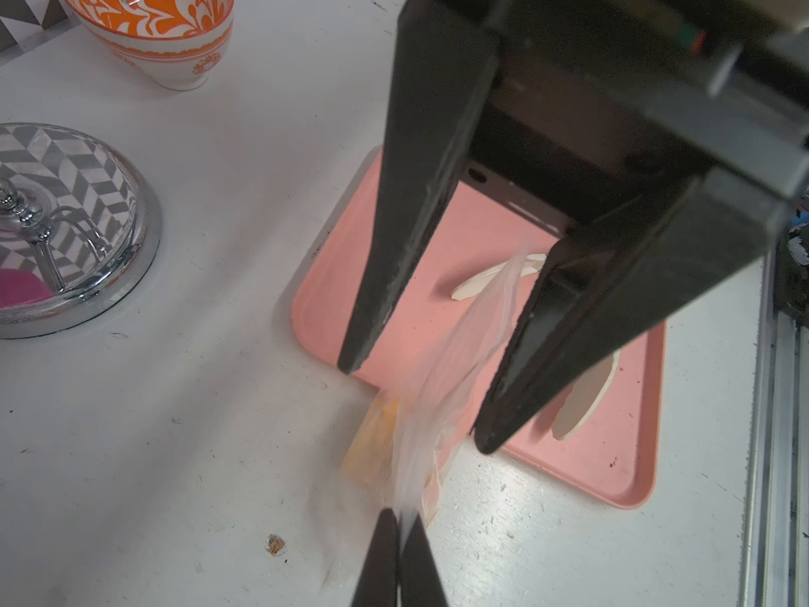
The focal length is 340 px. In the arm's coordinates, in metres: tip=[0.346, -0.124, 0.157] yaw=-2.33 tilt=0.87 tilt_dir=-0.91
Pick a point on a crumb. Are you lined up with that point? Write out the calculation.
Crumb: pixel (275, 545)
Where the gripper would land, going straight down: (340, 488)
Error right in the image ≈ -0.039 m
Error up in the image ≈ -0.030 m
Image right, in the arm's axes = (cos(yaw), sin(yaw)) = (cos(-2.33), sin(-2.33)) = (-0.688, -0.725)
Image up, in the arm's axes = (-sin(yaw), cos(yaw)) = (0.725, -0.688)
Move = error right × image right + error up × image up = -0.039 × (-0.688, -0.725) + (-0.030) × (0.725, -0.688) = (0.005, 0.049) m
New position = tip + move = (0.346, -0.124) + (0.005, 0.049) = (0.351, -0.075) m
Distance to move = √(0.005² + 0.049²) = 0.049 m
Lined up (within 0.02 m)? 0.049 ≥ 0.02, so no
